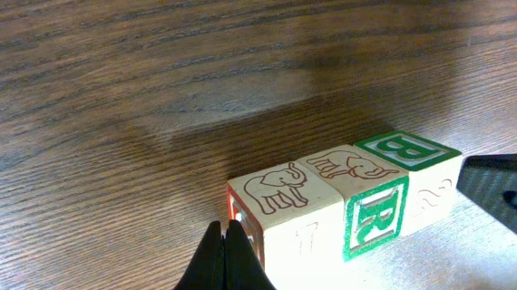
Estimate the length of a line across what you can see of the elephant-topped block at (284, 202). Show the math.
True size ≈ 3.7 cm
Endpoints: (275, 165), (301, 268)
Size in the image = √((301 - 275)² + (268 - 165)²) = 106 px
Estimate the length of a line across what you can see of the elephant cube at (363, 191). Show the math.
True size ≈ 4.0 cm
Endpoints: (342, 146), (387, 241)
Size in the image = √((387 - 342)² + (241 - 146)²) = 105 px
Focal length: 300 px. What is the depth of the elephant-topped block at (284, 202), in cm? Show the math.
Depth = focal length · true size / size in the image = 300 · 3.7 / 106 = 10.5 cm
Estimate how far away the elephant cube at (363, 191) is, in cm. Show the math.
Depth = focal length · true size / size in the image = 300 · 4.0 / 105 = 11.4 cm
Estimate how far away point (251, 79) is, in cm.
10.4
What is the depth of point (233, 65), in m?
0.099
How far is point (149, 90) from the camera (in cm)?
9.2
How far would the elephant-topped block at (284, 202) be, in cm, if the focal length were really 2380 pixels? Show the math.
Depth = focal length · true size / size in the image = 2380 · 3.7 / 106 = 83.1 cm
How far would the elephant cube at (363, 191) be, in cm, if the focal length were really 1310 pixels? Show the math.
Depth = focal length · true size / size in the image = 1310 · 4.0 / 105 = 49.9 cm
